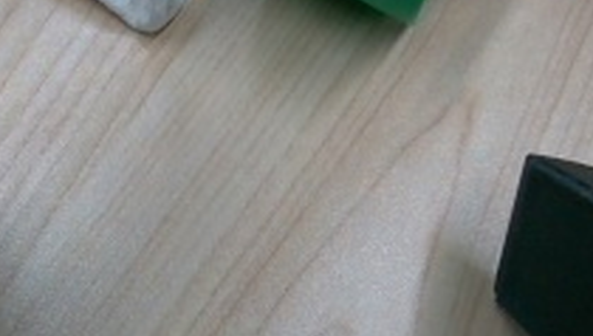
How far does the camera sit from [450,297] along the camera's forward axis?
0.102 m

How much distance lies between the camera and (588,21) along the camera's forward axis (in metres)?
0.132

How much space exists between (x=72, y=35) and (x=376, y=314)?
0.073 metres

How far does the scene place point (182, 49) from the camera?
11.3cm

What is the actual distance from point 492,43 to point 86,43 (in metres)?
0.076

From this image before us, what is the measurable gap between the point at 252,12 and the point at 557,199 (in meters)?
0.064

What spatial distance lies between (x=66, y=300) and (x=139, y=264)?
13 mm

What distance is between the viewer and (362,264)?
0.101m

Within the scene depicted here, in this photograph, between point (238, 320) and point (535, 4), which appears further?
point (535, 4)

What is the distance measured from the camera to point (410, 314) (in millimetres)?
99

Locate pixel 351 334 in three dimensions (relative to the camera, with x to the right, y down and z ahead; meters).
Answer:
(0.008, 0.026, 0.096)

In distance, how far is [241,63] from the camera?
114mm

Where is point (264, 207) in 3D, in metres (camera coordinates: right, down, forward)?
(-0.006, 0.007, 0.102)

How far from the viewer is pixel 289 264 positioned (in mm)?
99

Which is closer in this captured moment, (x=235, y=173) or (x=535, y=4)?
(x=235, y=173)

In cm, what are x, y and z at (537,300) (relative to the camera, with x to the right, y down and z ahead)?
(3.1, 1.8, 8.7)

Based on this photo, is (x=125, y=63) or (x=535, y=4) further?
(x=535, y=4)

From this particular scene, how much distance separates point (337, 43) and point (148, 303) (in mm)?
60

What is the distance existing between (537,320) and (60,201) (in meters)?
0.072

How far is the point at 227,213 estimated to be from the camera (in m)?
0.101

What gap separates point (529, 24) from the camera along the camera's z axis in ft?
0.424
